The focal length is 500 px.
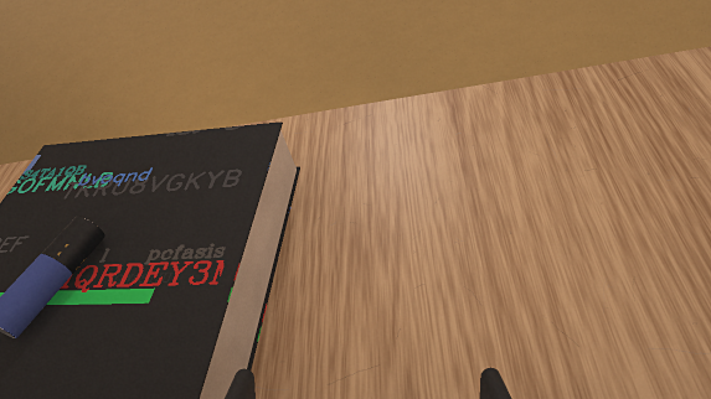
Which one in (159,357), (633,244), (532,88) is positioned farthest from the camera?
(532,88)

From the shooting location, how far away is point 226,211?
0.704ft

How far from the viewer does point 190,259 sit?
200 mm

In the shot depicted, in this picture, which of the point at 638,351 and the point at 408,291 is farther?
the point at 408,291

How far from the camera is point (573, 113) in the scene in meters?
0.258

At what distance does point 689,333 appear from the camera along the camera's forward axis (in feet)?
0.569

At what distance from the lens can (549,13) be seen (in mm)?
1529

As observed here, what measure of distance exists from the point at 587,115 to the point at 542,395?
149mm

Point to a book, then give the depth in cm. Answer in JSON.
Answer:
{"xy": [139, 285], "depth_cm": 19.7}

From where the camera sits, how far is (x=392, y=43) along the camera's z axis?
1.593 metres

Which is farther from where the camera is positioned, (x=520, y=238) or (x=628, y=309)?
(x=520, y=238)

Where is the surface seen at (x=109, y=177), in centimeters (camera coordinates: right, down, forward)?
(-12.1, -1.1, 24.8)

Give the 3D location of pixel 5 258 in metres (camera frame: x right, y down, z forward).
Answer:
(-0.156, 0.026, 0.223)

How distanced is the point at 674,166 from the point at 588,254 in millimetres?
64

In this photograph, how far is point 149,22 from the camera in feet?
6.839

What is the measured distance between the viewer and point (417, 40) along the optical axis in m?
1.578

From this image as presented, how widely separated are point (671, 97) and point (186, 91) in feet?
5.276

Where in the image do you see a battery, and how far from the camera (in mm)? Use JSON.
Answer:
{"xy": [44, 278], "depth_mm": 194}

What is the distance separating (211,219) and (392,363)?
9.5 centimetres
